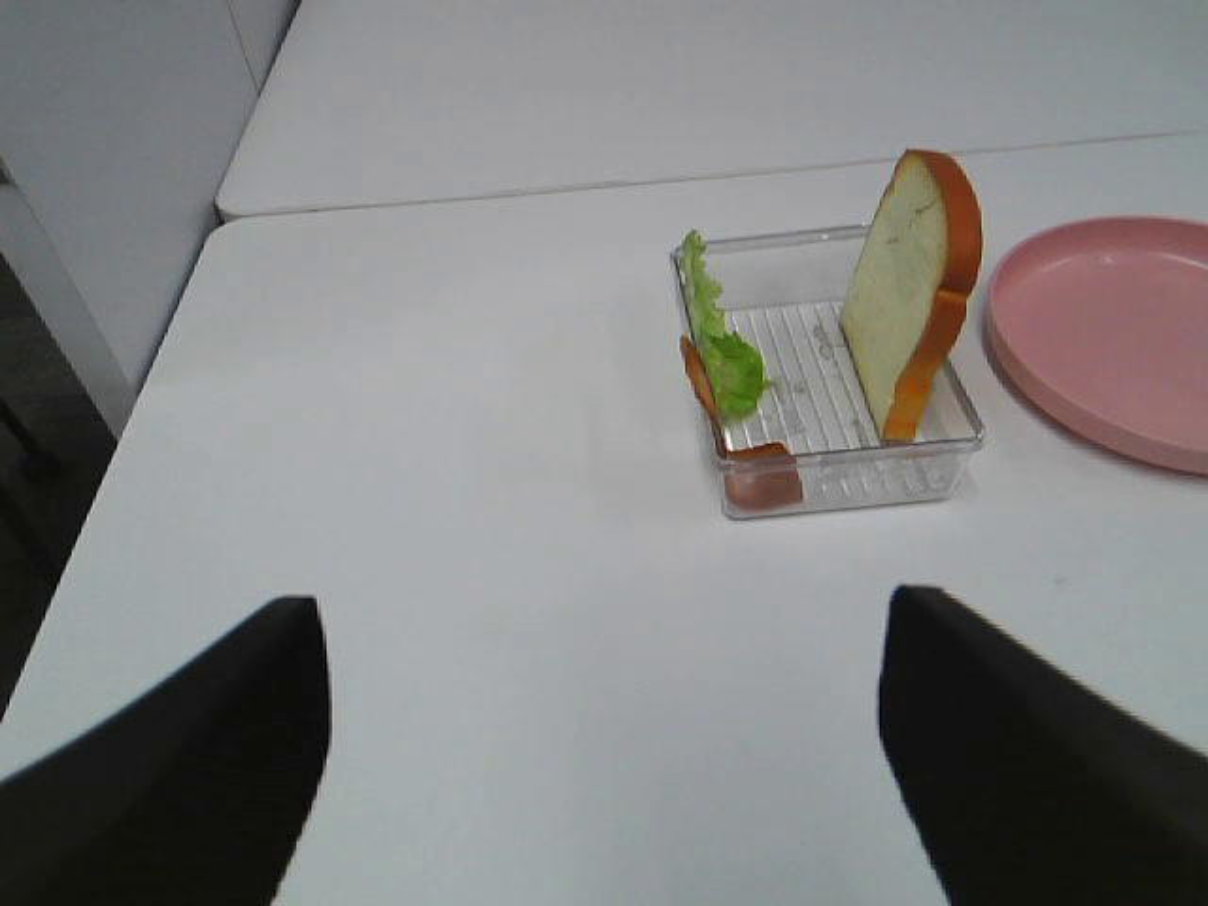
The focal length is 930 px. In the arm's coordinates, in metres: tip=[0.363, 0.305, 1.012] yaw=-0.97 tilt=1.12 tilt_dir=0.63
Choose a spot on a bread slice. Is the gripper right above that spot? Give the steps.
Bread slice: at (920, 259)
Spot straight below the gripper: below the image
Error right in the image ~ 0.157 m
Error up in the image ~ 0.323 m
Image right, in the arm's axes = (cos(yaw), sin(yaw)) = (cos(-0.97), sin(-0.97)) = (0.565, -0.825)
Image up, in the arm's axes = (-sin(yaw), cos(yaw)) = (0.825, 0.565)
Move = error right * image right + error up * image up = 0.157 * (0.565, -0.825) + 0.323 * (0.825, 0.565) = (0.355, 0.053) m
Target = tip + move = (0.363, 0.305) + (0.355, 0.053) = (0.718, 0.358) m
Distance to move = sqrt(0.355**2 + 0.053**2) = 0.359 m
Lined up (within 0.02 m)? 0.359 >= 0.02, so no
